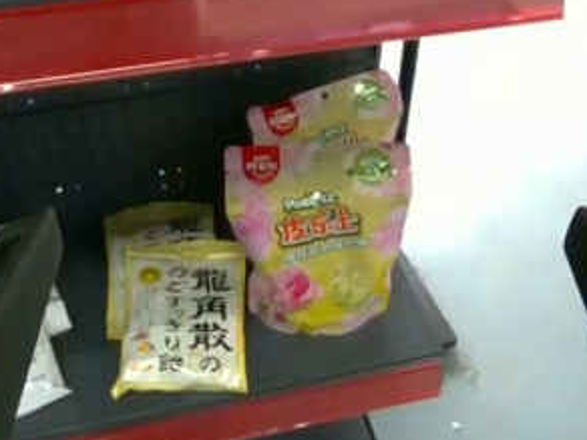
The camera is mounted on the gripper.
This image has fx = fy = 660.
Compute the norm of the vector from point (59, 338) to point (332, 125). Report lengths in centimetres.
36.1 centimetres
Camera distance of point (342, 300)? Report lengths in centimetres.
68.8 centimetres
camera to point (549, 57) longer than camera to point (31, 169)?
yes
which one closer to camera, point (332, 125) or point (443, 294)?
point (332, 125)
How far away does point (59, 338) sit from the point where this was shot? Report lengths in centimetres.
68.8 centimetres
